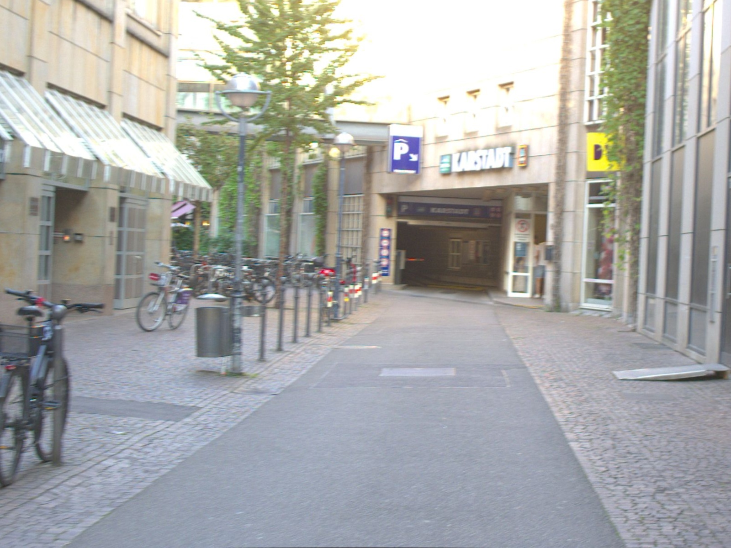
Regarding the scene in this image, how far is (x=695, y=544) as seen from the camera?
27.2ft

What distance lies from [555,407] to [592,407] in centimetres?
38

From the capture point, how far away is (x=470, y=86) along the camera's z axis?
46.5 metres

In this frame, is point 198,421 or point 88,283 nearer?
point 198,421

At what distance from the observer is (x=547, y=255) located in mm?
45742

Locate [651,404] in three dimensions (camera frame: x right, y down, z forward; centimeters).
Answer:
(289, 131, 1584)

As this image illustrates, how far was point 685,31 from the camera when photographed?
25.7 meters

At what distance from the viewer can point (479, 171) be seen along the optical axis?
148 feet

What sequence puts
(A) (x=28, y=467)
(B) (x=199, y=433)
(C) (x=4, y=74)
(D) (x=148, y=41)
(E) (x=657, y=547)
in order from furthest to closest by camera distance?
(D) (x=148, y=41) > (C) (x=4, y=74) > (B) (x=199, y=433) > (A) (x=28, y=467) > (E) (x=657, y=547)

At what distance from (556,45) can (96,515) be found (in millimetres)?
33327

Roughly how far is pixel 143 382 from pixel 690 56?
1197cm

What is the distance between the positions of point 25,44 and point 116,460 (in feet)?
43.0

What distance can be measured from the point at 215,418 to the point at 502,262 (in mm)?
42724

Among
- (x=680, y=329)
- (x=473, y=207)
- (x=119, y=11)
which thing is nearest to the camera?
(x=680, y=329)

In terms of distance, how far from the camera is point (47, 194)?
24.0 meters

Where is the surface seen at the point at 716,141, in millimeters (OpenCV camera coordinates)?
(4886, -1830, 21851)

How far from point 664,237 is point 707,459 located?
16.6m

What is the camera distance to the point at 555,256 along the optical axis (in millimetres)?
45640

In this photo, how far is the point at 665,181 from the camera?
2812 cm

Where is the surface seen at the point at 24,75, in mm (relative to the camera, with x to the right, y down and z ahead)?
(-5026, -2909, 23036)

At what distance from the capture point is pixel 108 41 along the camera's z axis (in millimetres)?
27747

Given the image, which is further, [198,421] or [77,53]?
[77,53]

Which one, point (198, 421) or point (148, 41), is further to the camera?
point (148, 41)
